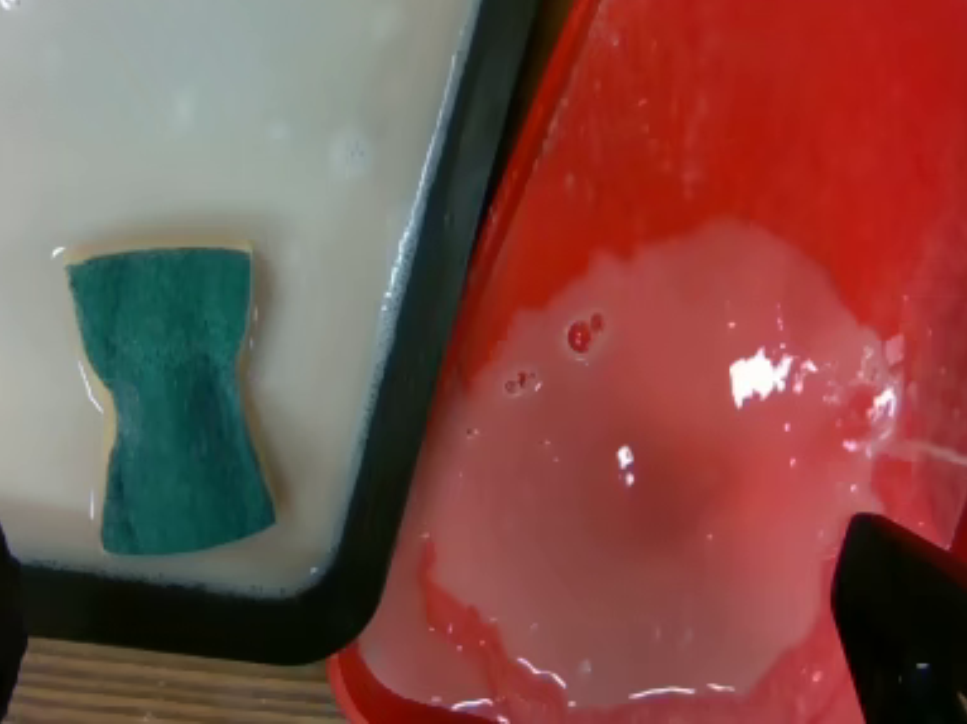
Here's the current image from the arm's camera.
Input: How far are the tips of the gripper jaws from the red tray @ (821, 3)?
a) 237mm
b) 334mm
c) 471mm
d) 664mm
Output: b
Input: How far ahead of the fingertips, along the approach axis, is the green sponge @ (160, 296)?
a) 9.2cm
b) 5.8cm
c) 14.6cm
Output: c
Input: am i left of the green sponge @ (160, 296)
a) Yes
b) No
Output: b
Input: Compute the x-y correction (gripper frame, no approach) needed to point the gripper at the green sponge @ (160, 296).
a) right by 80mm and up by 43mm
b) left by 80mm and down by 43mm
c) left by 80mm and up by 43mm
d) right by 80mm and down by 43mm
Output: b
